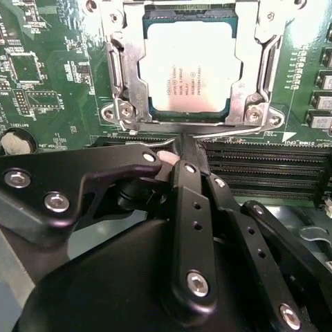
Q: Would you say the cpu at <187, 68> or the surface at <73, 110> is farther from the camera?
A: The surface at <73, 110>
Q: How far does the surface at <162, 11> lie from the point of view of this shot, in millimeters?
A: About 123 millimeters
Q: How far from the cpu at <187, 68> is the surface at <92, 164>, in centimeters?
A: About 7.3 centimeters
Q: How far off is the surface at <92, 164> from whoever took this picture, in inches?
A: About 3.6 inches
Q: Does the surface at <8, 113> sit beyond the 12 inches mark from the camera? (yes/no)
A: No
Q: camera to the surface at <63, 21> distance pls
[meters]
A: About 0.137 meters
